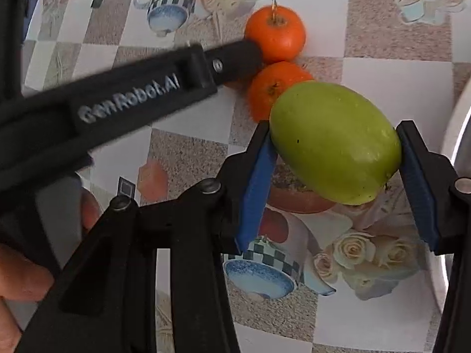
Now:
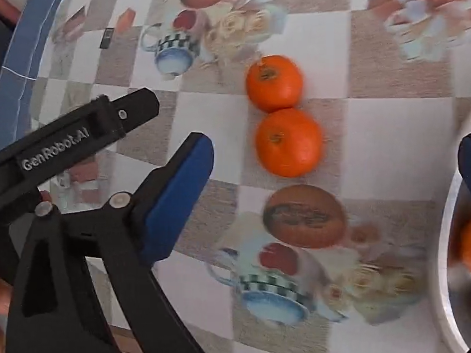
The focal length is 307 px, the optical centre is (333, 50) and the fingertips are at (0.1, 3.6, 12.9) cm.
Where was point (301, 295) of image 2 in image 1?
[289, 265]
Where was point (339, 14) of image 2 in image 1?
out of view
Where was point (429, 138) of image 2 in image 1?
[428, 101]
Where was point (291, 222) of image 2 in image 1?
[281, 184]
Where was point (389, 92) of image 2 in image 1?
[388, 53]
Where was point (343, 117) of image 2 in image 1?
[339, 76]
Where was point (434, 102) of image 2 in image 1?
[433, 66]
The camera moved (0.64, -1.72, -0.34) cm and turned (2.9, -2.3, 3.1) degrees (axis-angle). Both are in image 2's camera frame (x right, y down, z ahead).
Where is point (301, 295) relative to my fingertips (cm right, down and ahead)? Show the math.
In image 1: (289, 265)
Lens distortion: too large to triangulate
Depth by eye ≈ 14.4 cm
Right of the camera ≈ -2.0 cm
Down from the camera ≈ 15.2 cm
From the fingertips = (right, down, depth) - fingertips = (-2.0, 15.2, 14.4) - (0.1, 3.6, 12.9) = (-2.1, 11.6, 1.5) cm
Would the fingertips close on that exact spot? no
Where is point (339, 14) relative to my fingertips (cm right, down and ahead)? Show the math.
In image 1: out of view, so can't triangulate
Depth by eye ≈ 21.6 cm
Right of the camera = (x - centre x) · depth / focal length = (339 - 333) · 21.6 / 307 = 0.4 cm
Down from the camera = (y - centre y) · depth / focal length = (14 - 50) · 21.6 / 307 = -2.5 cm
From the fingertips = (right, down, depth) - fingertips = (0.4, -2.5, 21.6) - (0.1, 3.6, 12.9) = (0.3, -6.1, 8.7) cm
Would the fingertips close on that exact spot? no
